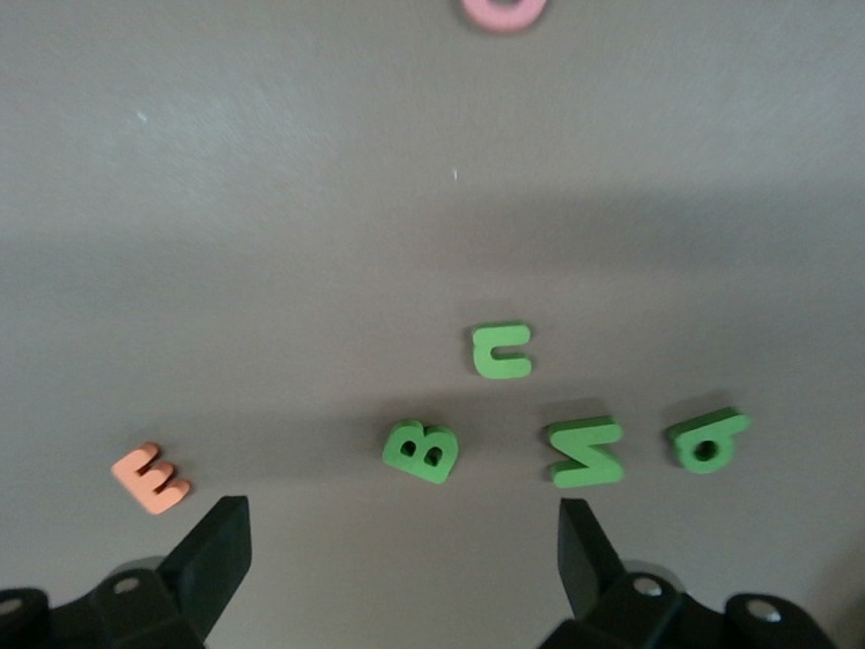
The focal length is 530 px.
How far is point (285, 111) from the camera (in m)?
0.206
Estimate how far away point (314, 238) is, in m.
0.219
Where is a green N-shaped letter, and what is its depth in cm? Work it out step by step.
Position in the image: (575, 438)
Opposite edges: (583, 419), (591, 485)
Size in pixels = √((591 - 583)² + (485 - 419)²) = 66 px
True size ≈ 3.2 cm
Distance = focal length · true size / size in pixels = 530 · 3.2 / 66 = 25.7 cm
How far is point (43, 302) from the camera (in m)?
0.228
